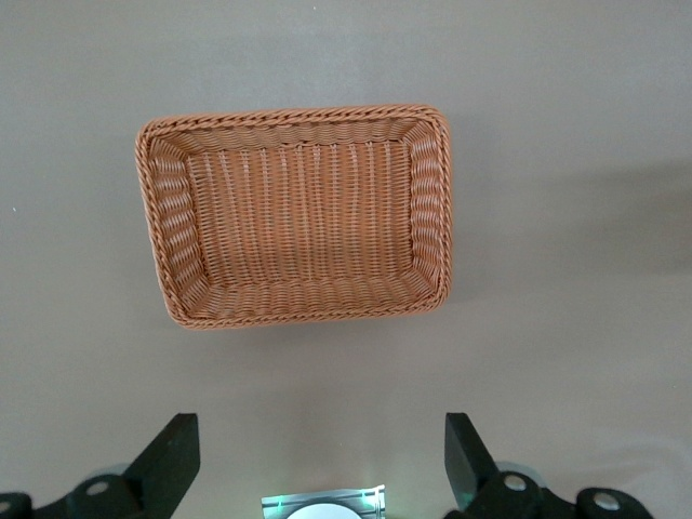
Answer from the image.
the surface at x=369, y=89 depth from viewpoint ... 0.50 m
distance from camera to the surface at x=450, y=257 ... 0.49 m
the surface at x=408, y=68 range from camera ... 0.50 m
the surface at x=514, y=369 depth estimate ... 0.62 m
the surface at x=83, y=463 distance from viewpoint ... 0.61 m
